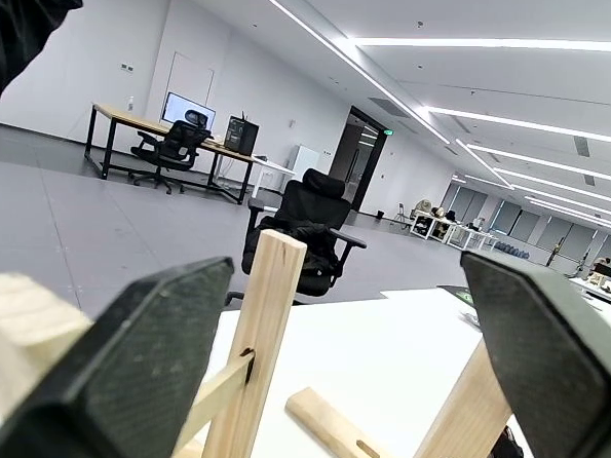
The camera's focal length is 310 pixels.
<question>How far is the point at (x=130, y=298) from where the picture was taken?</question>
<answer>2.6 inches, roughly.</answer>
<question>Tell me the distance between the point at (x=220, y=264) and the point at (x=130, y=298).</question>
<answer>I get 1.1 inches.</answer>
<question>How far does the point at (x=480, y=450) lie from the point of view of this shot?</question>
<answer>That's 5.8 inches.</answer>
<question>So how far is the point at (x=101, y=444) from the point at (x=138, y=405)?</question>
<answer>Just about 0.3 inches.</answer>
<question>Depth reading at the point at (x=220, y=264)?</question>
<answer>It's roughly 3.6 inches from the lens.</answer>
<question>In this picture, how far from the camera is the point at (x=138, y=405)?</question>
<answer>About 2.4 inches.</answer>
